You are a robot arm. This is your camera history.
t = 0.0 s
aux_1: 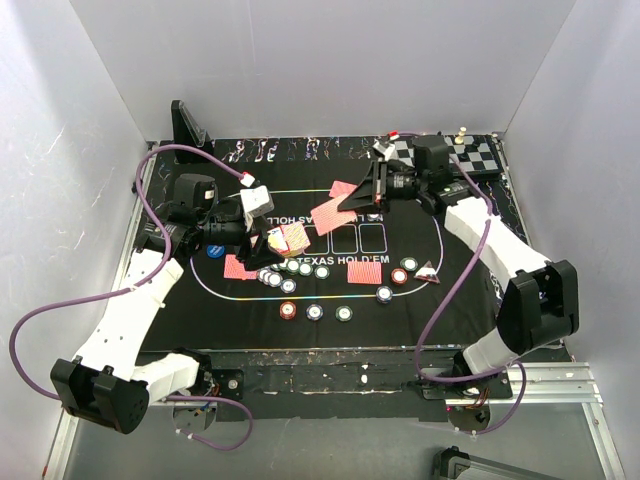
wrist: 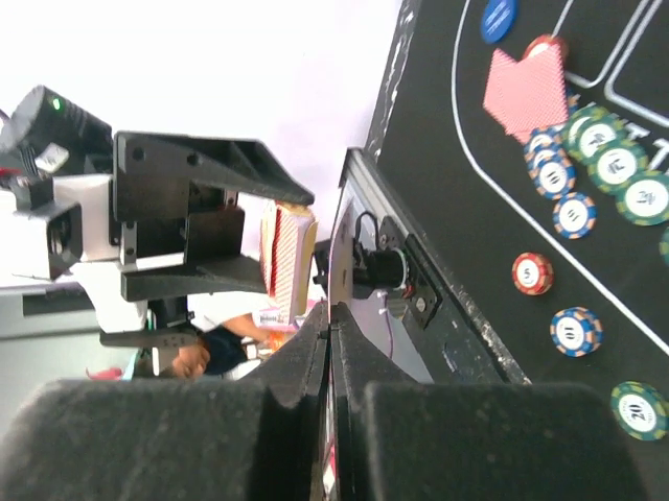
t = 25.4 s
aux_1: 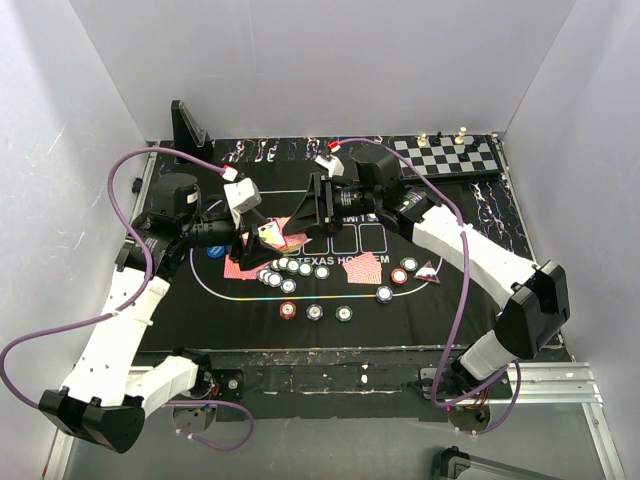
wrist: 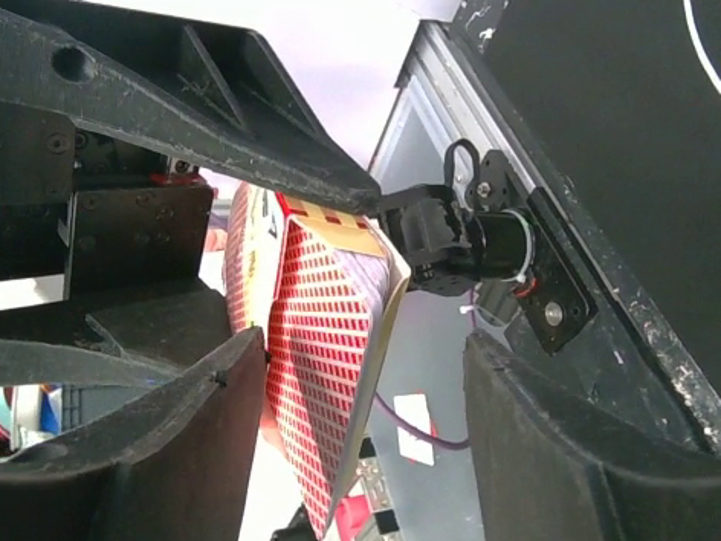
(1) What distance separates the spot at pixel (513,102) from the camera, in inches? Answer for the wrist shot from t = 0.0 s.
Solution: 16 inches
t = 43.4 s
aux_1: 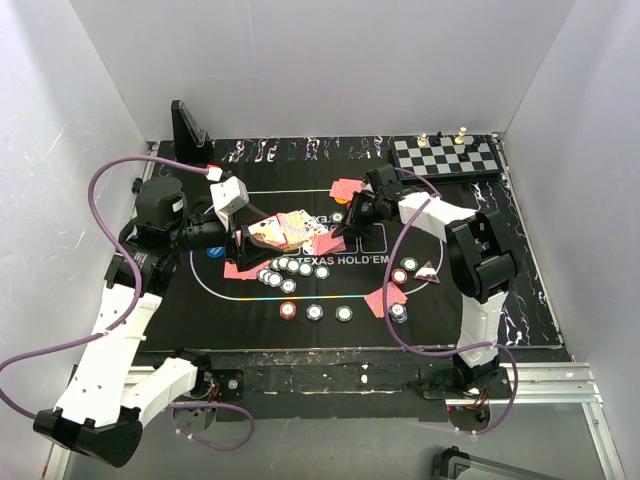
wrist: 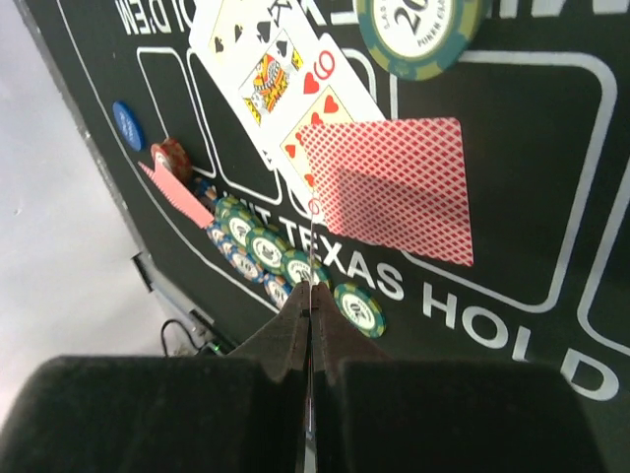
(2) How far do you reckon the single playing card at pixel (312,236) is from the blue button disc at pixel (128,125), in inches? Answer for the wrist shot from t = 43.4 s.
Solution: 10 inches
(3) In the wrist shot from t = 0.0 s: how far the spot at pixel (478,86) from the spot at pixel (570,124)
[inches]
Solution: 6 inches
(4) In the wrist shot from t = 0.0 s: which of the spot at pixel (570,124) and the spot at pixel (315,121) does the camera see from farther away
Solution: the spot at pixel (315,121)
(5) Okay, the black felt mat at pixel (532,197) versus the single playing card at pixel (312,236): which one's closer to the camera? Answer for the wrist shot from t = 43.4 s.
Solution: the black felt mat
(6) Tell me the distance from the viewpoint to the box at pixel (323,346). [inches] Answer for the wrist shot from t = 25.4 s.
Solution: 6 inches
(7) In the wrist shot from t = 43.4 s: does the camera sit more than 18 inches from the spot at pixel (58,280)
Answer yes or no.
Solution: yes
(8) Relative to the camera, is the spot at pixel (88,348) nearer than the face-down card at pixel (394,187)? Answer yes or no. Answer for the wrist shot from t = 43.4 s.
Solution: no
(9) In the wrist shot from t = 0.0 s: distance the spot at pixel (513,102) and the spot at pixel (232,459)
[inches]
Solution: 18 inches
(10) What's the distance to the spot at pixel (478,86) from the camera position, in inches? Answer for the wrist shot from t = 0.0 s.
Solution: 18 inches
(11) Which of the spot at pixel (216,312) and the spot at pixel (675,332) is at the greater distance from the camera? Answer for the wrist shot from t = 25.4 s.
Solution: the spot at pixel (675,332)
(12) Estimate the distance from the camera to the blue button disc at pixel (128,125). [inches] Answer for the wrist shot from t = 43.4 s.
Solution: 15 inches
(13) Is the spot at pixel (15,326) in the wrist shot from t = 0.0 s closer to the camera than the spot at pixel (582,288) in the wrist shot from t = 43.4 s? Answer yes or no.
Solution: no
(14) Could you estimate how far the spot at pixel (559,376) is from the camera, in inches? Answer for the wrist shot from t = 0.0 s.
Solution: 15 inches
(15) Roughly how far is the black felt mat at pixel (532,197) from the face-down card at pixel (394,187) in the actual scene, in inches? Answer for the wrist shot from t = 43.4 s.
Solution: 2 inches
